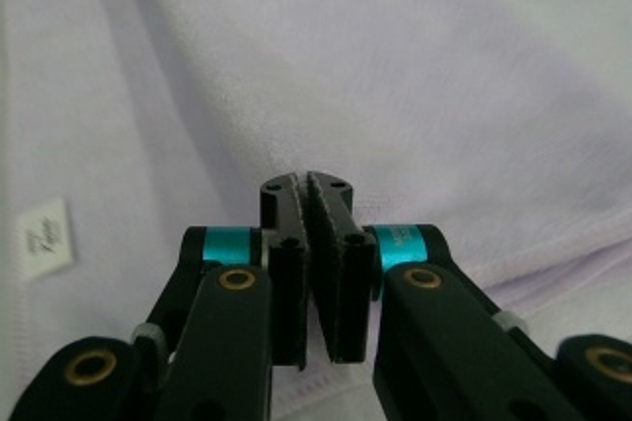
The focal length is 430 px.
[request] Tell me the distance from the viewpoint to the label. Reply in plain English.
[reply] Maybe 16.1 centimeters.
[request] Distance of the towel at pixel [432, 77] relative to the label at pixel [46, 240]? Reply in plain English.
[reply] Estimated: 17.2 centimeters.
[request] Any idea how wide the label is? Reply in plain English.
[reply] Around 2.0 centimeters across.
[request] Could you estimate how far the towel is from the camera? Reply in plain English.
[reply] The depth is 18.5 centimeters.
